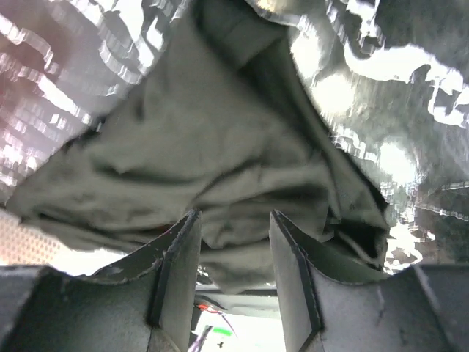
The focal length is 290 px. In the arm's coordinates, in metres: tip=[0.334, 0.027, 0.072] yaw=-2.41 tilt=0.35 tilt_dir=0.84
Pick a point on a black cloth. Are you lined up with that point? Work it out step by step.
Black cloth: at (220, 135)
Spot straight below the gripper: (264, 142)
Offset right in the picture ≈ -0.029 m
Offset up in the picture ≈ -0.001 m
Picture right, in the arm's axes = (cos(yaw), sin(yaw)) = (cos(-2.41), sin(-2.41)) = (-0.744, -0.668)
Picture up, in the arm's axes = (-sin(yaw), cos(yaw)) = (0.668, -0.744)
Move = offset right × picture right + offset up × picture up = -0.029 × (-0.744, -0.668) + (-0.001) × (0.668, -0.744) = (0.021, 0.020) m
Target = tip + move = (0.334, 0.027) + (0.021, 0.020) = (0.355, 0.047) m
Distance to move = √(0.021² + 0.020²) = 0.029 m
Lined up (within 0.02 m)? 0.029 ≥ 0.02, so no
